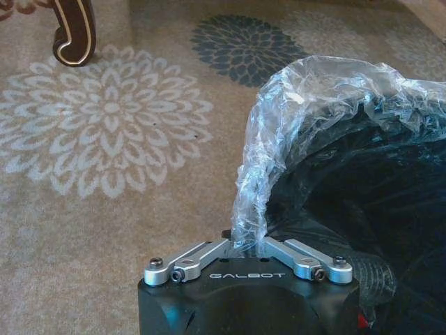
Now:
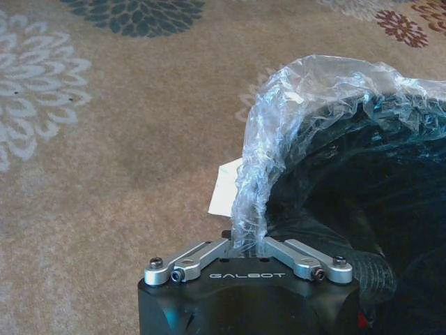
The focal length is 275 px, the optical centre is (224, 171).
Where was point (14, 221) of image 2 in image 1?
[146, 238]
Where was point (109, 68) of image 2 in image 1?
[227, 113]
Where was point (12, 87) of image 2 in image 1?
[151, 118]
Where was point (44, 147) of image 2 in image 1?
[173, 176]
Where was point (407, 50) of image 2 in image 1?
out of view
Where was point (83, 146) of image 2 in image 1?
[203, 180]
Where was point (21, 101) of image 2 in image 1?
[158, 132]
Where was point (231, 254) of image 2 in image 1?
moved
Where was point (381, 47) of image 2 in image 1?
out of view
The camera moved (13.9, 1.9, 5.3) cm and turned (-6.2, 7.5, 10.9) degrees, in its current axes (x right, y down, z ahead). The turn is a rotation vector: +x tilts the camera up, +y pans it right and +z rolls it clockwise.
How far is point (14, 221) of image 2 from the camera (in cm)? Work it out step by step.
In image 1: (146, 238)
Lens distortion: small
With the camera's turn undone = (146, 238) rotated by (6.2, -7.5, -10.9) degrees = (120, 227)
Shift in x = 120 - 14 = 106 px
Pixels from centre = 120 - 224 = -104 px
Depth = (focal length · move right - pixels from centre · move ahead) / shift = (275 · 13.9 - (-104) · 5.3) / 106 = (3822.5 - (-551.2)) / 106 = 4373.7 / 106 = 41.3 cm
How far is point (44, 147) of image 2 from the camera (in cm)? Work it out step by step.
In image 1: (173, 176)
Lens distortion: small
With the camera's turn undone = (173, 176) rotated by (6.2, -7.5, -10.9) degrees = (134, 159)
Shift in x = 134 - 44 = 90 px
Pixels from centre = 134 - 224 = -90 px
Depth = (focal length · move right - pixels from centre · move ahead) / shift = (275 · 13.9 - (-90) · 5.3) / 90 = (3822.5 - (-477)) / 90 = 4299.5 / 90 = 47.8 cm
